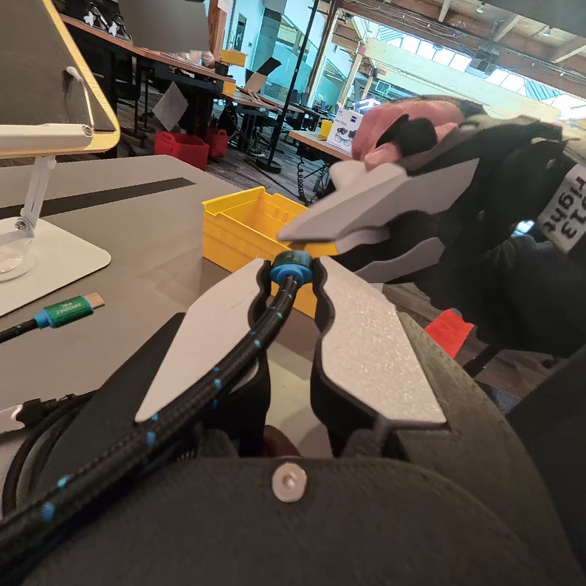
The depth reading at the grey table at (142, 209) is 58.0 cm.
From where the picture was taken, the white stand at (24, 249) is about 38.0 cm away.
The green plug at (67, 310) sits 14.9 cm from the camera.
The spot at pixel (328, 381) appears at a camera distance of 7.1 cm.
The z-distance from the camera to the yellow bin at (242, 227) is 44.4 cm.
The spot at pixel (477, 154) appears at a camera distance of 13.2 cm.
